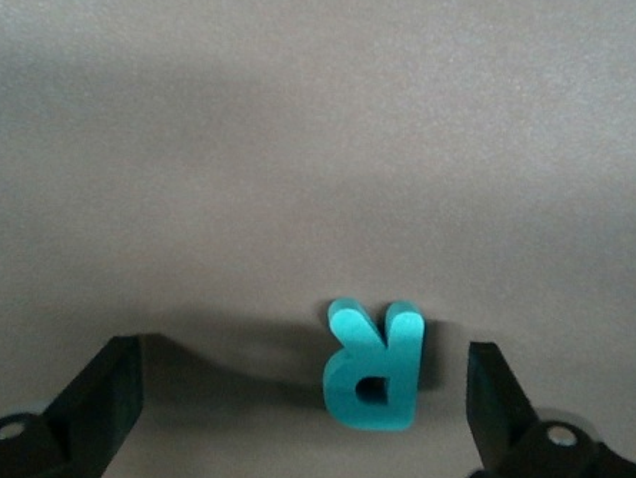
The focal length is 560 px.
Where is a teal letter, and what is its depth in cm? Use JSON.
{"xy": [372, 375], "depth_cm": 14.7}
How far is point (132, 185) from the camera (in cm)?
14.3
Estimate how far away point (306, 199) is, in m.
0.148
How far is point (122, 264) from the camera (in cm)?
14.4
